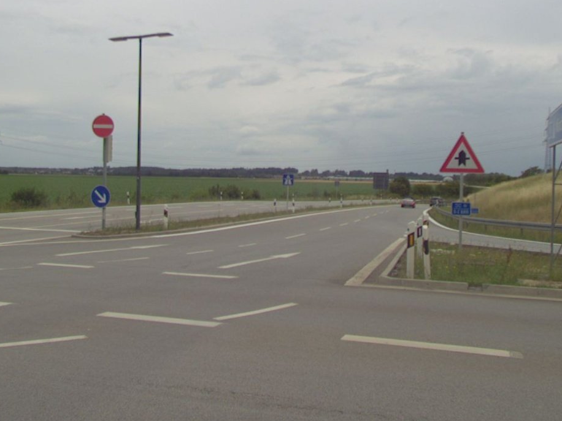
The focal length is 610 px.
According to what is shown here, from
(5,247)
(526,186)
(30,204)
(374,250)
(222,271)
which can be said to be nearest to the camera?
(222,271)

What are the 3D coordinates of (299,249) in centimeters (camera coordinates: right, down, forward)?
(54, 113, 1886)

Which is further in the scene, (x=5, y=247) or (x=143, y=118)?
(x=143, y=118)

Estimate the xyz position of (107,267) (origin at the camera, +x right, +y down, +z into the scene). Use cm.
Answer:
(-351, 112, 1223)

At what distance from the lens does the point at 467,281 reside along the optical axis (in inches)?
434

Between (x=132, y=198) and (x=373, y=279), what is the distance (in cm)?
4490

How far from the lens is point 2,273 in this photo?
10.8 meters

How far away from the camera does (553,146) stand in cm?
1434

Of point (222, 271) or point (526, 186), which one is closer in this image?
point (222, 271)

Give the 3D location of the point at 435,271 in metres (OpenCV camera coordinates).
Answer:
(3.12, 1.20, 12.77)

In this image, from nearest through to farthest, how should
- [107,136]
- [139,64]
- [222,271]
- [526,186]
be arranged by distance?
[222,271] < [107,136] < [139,64] < [526,186]

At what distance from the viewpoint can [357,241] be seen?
23206 millimetres

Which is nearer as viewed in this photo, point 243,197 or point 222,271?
point 222,271

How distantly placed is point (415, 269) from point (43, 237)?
12946 millimetres

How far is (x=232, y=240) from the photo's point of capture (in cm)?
2124

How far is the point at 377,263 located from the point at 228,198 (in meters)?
61.1

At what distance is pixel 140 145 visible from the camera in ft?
72.7

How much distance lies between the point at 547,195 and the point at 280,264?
41.4 meters

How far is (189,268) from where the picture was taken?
1250 centimetres

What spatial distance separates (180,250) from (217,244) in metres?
2.56

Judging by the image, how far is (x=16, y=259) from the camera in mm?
13190

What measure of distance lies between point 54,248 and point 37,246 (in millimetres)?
852

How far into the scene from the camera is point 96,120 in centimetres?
1980
